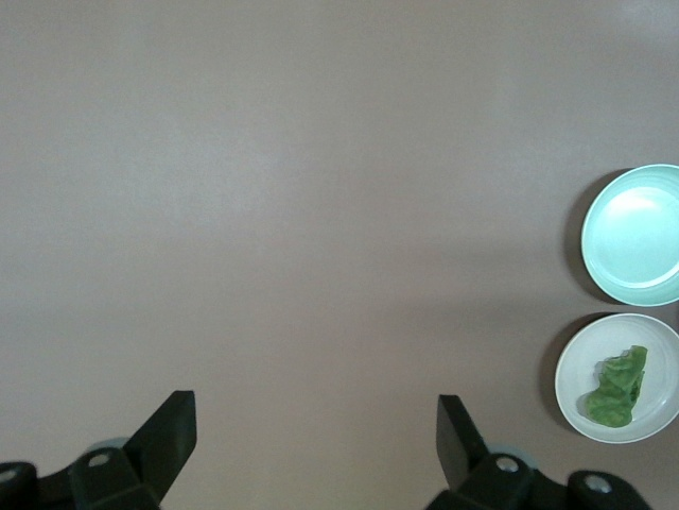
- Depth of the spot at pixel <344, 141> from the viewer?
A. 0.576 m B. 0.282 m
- A
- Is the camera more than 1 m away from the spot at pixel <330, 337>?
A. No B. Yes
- A
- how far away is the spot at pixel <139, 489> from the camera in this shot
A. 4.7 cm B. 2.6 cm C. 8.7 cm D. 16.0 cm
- C
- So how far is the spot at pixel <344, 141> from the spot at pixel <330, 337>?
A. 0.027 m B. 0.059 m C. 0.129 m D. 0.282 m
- D
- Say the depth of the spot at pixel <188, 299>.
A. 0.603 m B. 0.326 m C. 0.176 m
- A
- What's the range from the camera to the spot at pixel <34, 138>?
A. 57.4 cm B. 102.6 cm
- A
